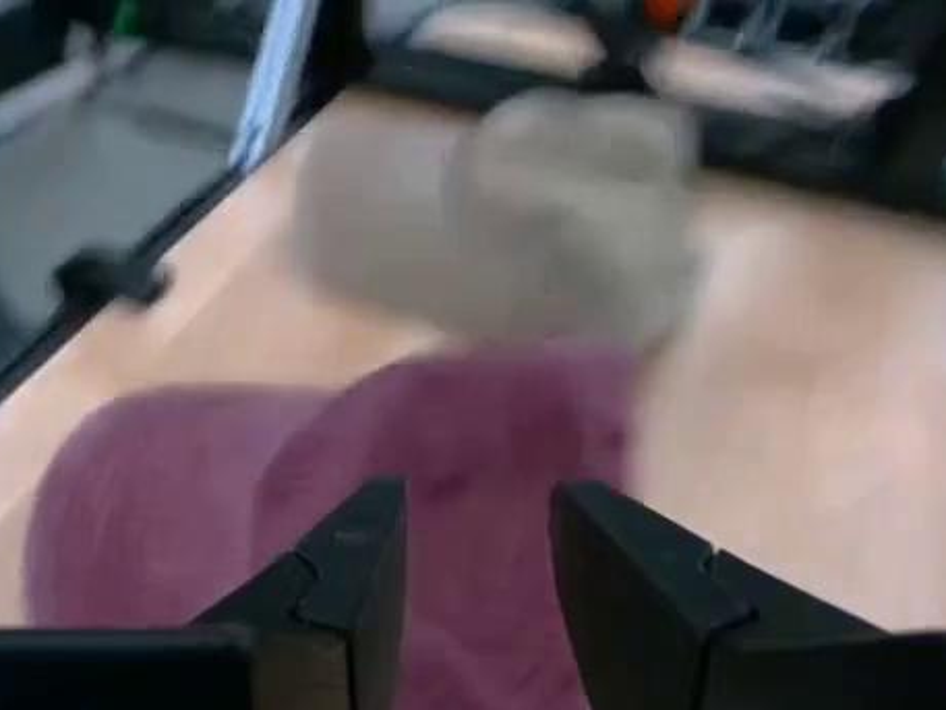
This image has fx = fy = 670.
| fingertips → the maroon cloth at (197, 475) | 13 centimetres |
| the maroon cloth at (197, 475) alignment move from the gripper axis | 8 centimetres to the left, 5 centimetres down |
